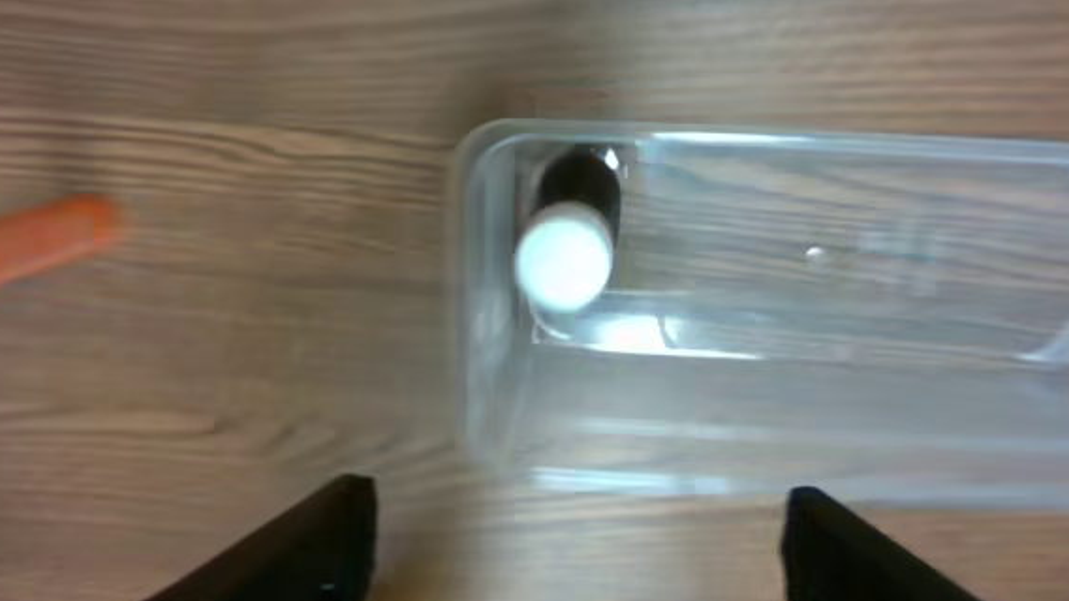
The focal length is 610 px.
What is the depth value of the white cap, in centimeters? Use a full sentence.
Relative to the camera, the white cap sits at a depth of 18.2cm.

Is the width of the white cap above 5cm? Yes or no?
No

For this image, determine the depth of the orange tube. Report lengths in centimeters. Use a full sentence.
From the lens, the orange tube is about 25.3cm away.

